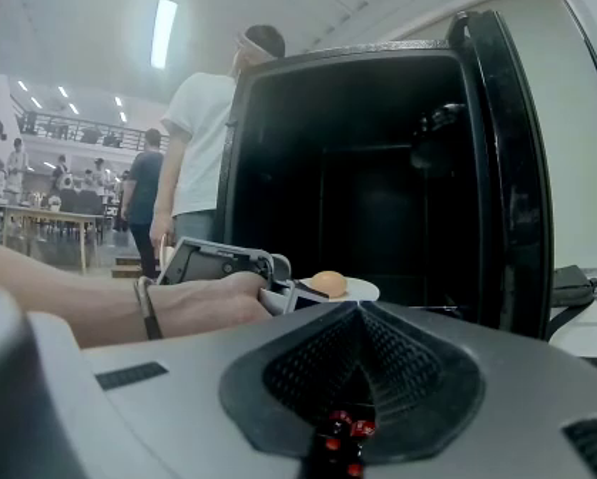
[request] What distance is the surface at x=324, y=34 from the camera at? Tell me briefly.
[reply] That's 170.9 cm.
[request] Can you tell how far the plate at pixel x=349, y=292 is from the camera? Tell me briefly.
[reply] It's about 32.7 cm away.
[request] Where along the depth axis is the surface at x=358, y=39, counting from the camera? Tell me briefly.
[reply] About 145.9 cm.
